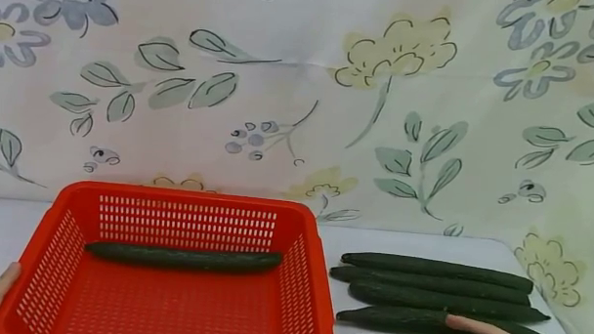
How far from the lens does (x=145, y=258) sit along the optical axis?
1.991 ft

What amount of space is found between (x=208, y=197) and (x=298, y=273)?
0.537 ft

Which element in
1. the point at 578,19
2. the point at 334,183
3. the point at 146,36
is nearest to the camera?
the point at 146,36

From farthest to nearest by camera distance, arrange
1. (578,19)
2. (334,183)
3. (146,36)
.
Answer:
1. (334,183)
2. (578,19)
3. (146,36)

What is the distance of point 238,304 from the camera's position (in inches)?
24.08

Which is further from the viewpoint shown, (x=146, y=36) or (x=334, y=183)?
(x=334, y=183)

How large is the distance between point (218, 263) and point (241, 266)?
3.4cm

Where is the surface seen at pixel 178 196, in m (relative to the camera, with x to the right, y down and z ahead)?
(-0.165, 0.046, 0.624)

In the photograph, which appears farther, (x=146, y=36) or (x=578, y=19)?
(x=578, y=19)

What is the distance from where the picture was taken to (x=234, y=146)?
0.623 m

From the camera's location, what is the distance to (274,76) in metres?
0.557

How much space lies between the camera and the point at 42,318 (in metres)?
0.492

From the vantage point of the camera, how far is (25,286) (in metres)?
0.457

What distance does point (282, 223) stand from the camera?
644mm

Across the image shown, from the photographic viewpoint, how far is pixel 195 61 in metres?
0.527

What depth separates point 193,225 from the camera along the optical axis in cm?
64.5

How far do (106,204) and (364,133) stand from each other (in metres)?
0.370

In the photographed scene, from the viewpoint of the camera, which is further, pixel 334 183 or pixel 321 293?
pixel 334 183

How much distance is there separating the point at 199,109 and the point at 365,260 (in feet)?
1.118

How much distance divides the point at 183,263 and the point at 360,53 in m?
0.378

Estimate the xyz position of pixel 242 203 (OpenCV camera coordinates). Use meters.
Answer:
(-0.076, 0.057, 0.635)

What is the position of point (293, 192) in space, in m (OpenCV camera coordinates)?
(-0.006, 0.042, 0.699)

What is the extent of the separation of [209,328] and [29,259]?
9.46 inches
